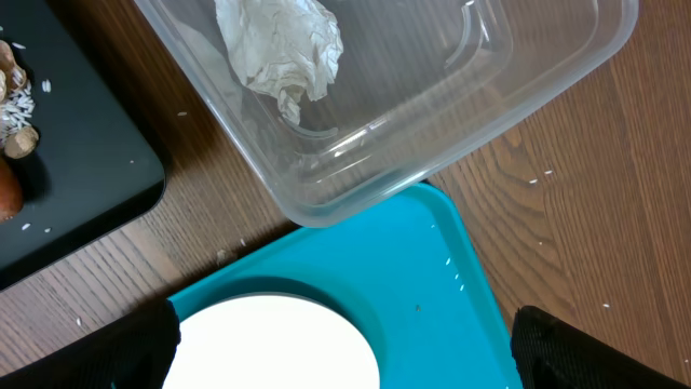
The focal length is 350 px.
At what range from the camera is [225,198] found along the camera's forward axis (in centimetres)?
25.4

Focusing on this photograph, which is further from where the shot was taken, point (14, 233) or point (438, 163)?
point (14, 233)

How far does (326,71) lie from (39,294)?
10.19 inches

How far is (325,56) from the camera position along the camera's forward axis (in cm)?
19.7

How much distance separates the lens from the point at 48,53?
0.688ft

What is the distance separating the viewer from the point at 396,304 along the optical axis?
0.981ft

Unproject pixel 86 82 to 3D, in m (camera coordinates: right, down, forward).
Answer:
(-0.163, -0.071, 0.217)

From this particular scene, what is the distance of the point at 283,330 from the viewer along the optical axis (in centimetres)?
27.7

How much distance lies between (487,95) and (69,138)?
29.2 cm

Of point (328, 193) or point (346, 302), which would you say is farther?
point (346, 302)

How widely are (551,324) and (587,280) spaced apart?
1.031ft

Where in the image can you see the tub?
[455, 130]

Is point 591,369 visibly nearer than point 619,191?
Yes

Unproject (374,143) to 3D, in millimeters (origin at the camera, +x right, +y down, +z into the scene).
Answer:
(20, -39, 260)

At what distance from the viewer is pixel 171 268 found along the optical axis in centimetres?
26.1

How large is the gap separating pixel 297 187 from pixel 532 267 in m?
0.23

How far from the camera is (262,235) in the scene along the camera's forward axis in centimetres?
26.6

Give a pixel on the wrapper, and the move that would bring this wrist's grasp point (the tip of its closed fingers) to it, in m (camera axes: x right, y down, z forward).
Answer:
[283,49], offset (-0.034, -0.113, 0.095)

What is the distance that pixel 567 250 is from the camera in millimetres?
318
